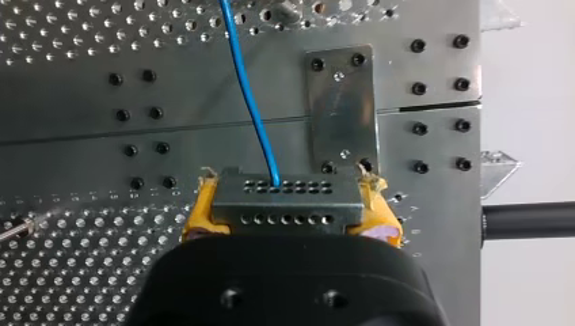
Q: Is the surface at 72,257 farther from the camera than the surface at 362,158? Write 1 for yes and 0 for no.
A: 1
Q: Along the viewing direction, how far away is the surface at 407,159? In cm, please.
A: About 31.9 cm.
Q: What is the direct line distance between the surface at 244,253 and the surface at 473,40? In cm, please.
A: ~27.3 cm
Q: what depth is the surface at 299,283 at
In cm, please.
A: Around 7.6 cm.
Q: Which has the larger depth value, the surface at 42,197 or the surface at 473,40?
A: My answer is the surface at 42,197.
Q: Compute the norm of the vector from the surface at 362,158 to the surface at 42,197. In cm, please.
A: Around 29.9 cm.
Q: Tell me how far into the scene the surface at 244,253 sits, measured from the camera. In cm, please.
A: Looks like 8.4 cm.
